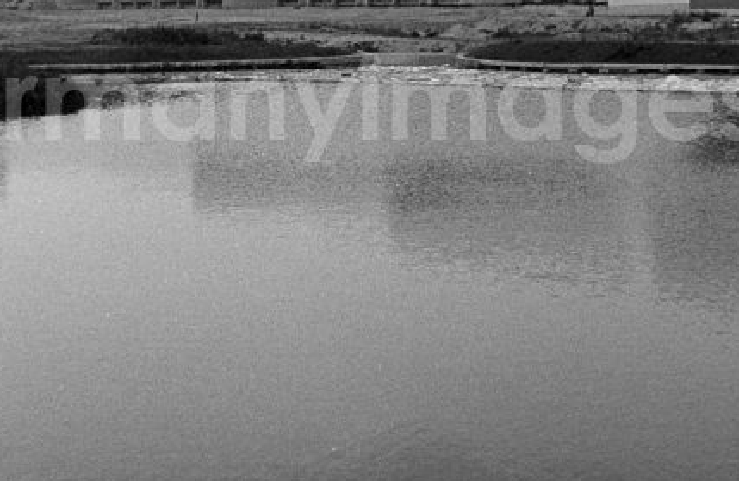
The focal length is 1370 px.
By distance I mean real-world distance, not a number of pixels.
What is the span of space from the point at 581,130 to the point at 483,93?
15590 millimetres

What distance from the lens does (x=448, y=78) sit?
55952 millimetres

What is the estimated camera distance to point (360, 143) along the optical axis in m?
27.0

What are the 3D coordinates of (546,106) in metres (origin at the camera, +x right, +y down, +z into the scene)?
(5.15, -3.93, 40.27)

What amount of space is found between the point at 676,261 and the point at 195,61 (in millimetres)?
56596

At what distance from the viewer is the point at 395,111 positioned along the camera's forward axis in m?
37.3

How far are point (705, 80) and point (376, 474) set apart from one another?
47.2 meters

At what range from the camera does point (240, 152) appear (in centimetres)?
2508

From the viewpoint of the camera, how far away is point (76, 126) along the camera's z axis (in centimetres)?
3151

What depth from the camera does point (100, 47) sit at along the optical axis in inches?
2894

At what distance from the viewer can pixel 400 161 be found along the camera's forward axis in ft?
77.3

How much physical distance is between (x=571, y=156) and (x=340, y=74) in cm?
3584

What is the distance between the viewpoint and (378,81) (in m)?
54.7

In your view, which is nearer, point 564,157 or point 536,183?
point 536,183

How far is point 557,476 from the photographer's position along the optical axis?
7294mm

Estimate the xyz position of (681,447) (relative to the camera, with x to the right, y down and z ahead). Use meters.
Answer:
(1.70, 1.12, 7.77)

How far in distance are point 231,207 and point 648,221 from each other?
203 inches

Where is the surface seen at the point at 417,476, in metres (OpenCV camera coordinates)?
(0.24, 1.22, 7.26)

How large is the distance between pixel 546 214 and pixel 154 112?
2142cm
